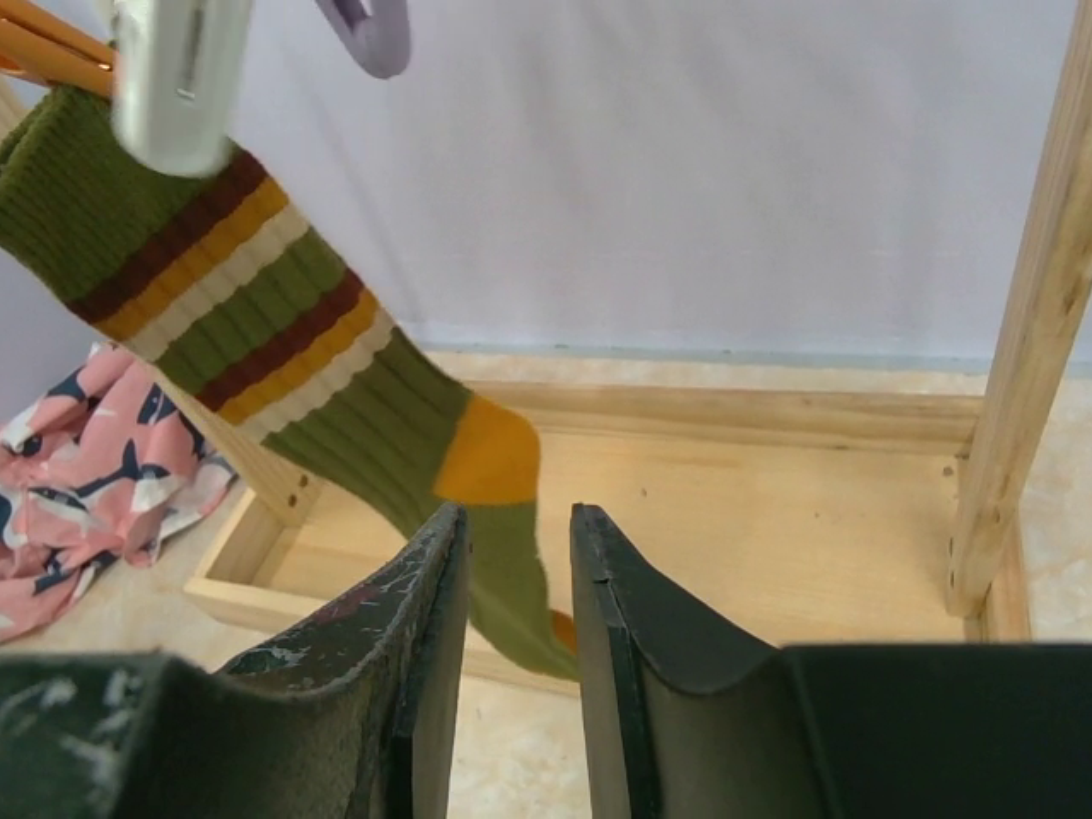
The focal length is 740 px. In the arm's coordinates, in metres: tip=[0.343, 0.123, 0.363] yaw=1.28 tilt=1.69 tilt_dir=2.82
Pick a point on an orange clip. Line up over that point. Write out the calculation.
Orange clip: at (12, 38)
Where the gripper would land: below the picture
Gap right in the picture ≈ -0.106 m
Gap up in the picture ≈ 0.101 m
Picture right, in the arm's axes = (cos(yaw), sin(yaw)) = (cos(1.28), sin(1.28)) = (0.287, 0.958)
Picture up, in the arm's axes = (-sin(yaw), cos(yaw)) = (-0.958, 0.287)
Move = gap right · picture right + gap up · picture up = -0.106 · (0.287, 0.958) + 0.101 · (-0.958, 0.287) = (-0.127, -0.073) m
New position = tip + move = (0.343, 0.123) + (-0.127, -0.073) = (0.216, 0.050) m
Distance to move = √((-0.127)² + (-0.073)²) = 0.146 m
Lined up already (within 0.02 m)? 0.146 ≥ 0.02, so no
